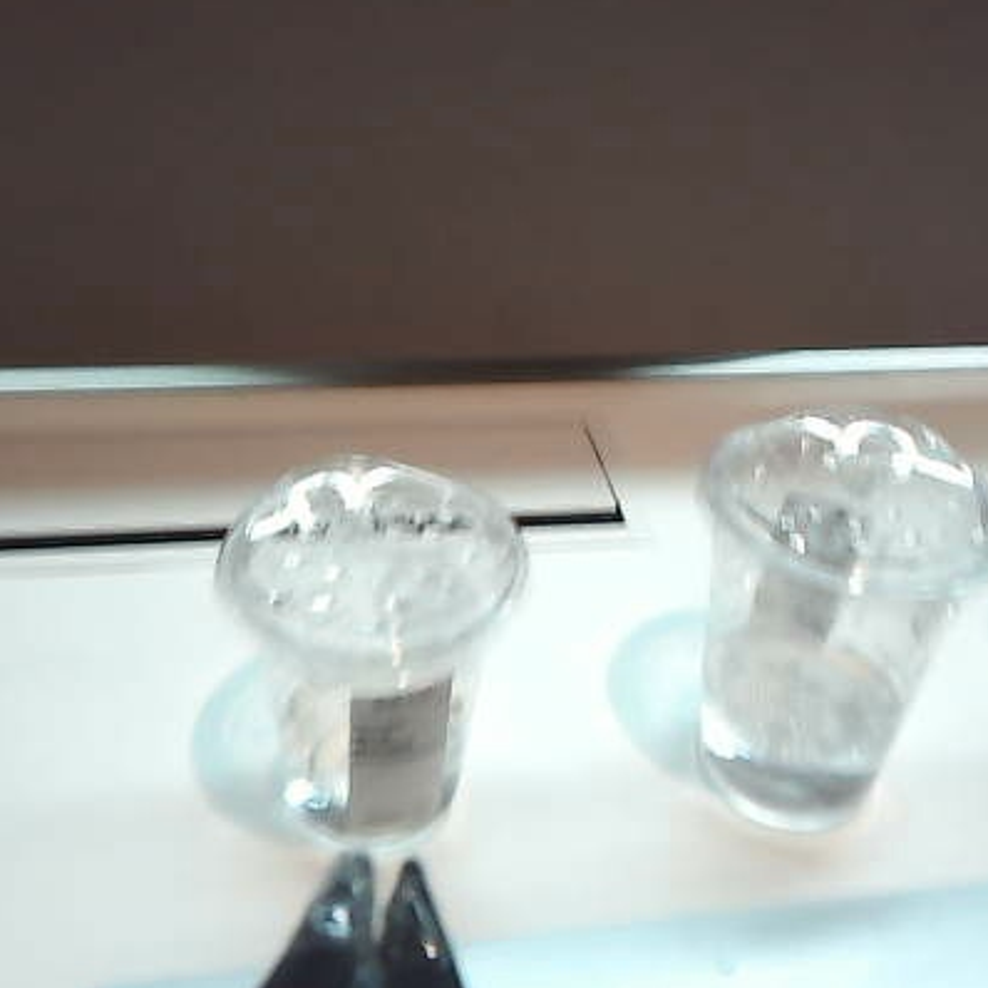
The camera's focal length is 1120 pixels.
Prompt: Measuring the laptop's sideways offset from the gripper along the camera's right-to-left axis, is it positive or negative?
Response: negative

Prompt: Which way would a fan aimed from the laptop at the cup push the air, left or right as seen by the camera?
Response: left

